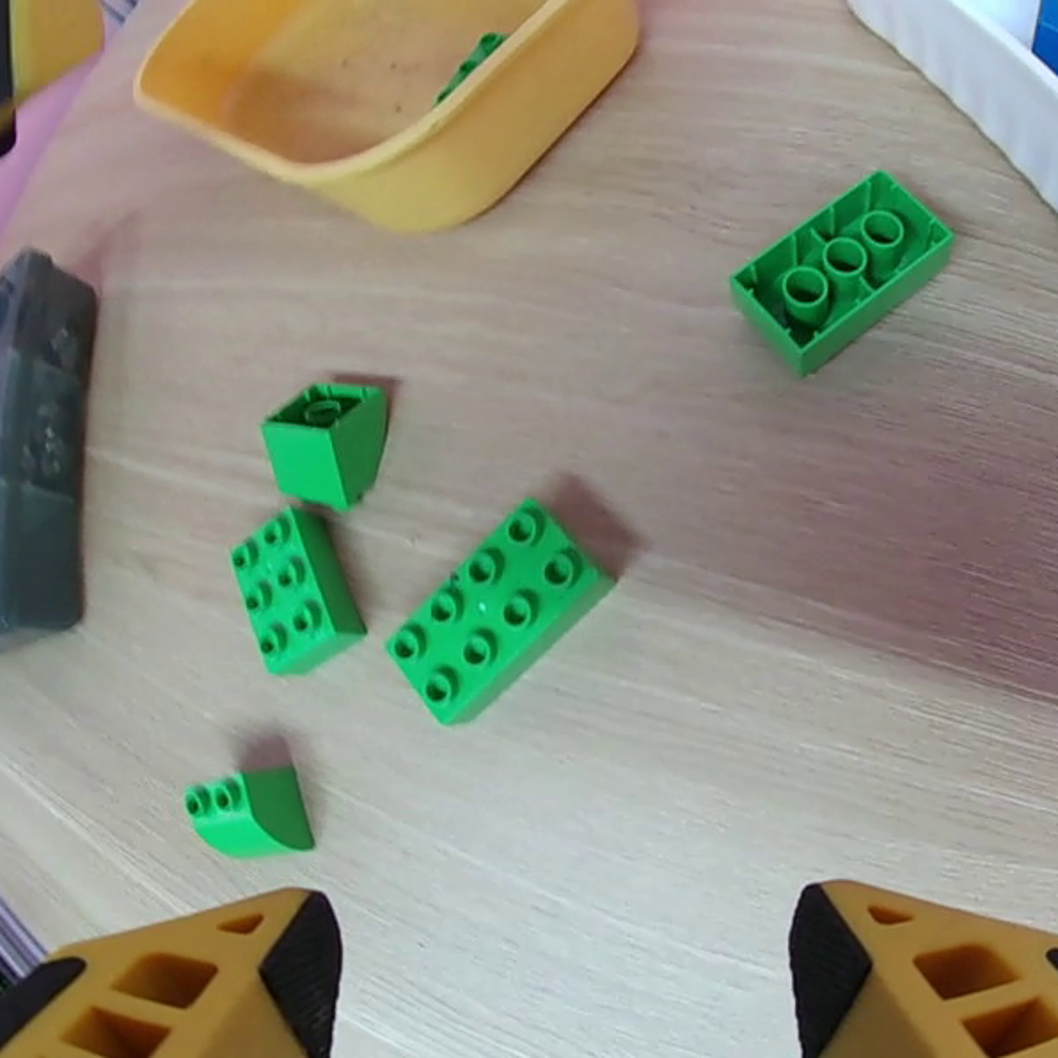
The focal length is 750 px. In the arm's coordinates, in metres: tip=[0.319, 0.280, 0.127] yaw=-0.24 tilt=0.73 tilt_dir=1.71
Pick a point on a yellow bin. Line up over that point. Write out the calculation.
Yellow bin: pixel (320, 91)
Spot straight below the gripper: (697, 809)
Gap right in the image ≈ -0.155 m
Gap up in the image ≈ 0.312 m
Image right, in the arm's axes = (cos(yaw), sin(yaw)) = (cos(-0.24), sin(-0.24)) = (0.971, -0.238)
Image up, in the arm's axes = (-sin(yaw), cos(yaw)) = (0.238, 0.971)
Move = gap right × image right + gap up × image up = -0.155 × (0.971, -0.238) + 0.312 × (0.238, 0.971) = (-0.076, 0.340) m
New position = tip + move = (0.319, 0.280) + (-0.076, 0.340) = (0.243, 0.620) m
Distance to move = √((-0.076)² + 0.340²) = 0.348 m
Lined up before the move (within 0.02 m)? 0.348 ≥ 0.02, so no
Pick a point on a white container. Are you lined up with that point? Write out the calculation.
White container: pixel (966, 47)
Spot straight below the gripper: (697, 809)
Gap right in the image ≈ 0.110 m
Gap up in the image ≈ 0.211 m
Image right, in the arm's axes = (cos(yaw), sin(yaw)) = (cos(-0.24), sin(-0.24)) = (0.971, -0.238)
Image up, in the arm's axes = (-sin(yaw), cos(yaw)) = (0.238, 0.971)
Move = gap right × image right + gap up × image up = 0.110 × (0.971, -0.238) + 0.211 × (0.238, 0.971) = (0.157, 0.179) m
New position = tip + move = (0.319, 0.280) + (0.157, 0.179) = (0.476, 0.459) m
Distance to move = √(0.157² + 0.179²) = 0.238 m
Lined up (within 0.02 m)? 0.238 ≥ 0.02, so no
